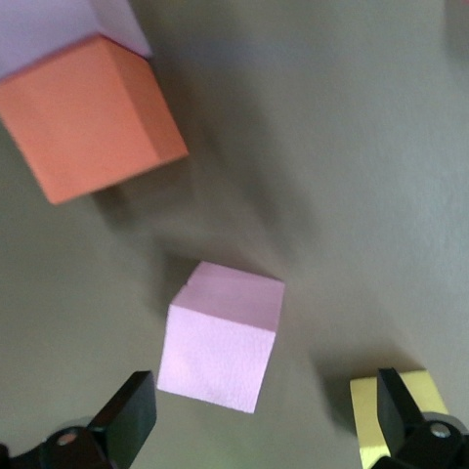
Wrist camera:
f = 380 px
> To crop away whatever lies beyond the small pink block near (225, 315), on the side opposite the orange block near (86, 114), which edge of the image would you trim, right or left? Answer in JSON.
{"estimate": "right"}
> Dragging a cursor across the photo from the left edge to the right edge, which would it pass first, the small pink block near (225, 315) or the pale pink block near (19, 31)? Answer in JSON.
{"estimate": "the pale pink block"}
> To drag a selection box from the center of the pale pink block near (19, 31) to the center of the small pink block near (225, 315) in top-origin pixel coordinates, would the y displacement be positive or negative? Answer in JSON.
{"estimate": "positive"}
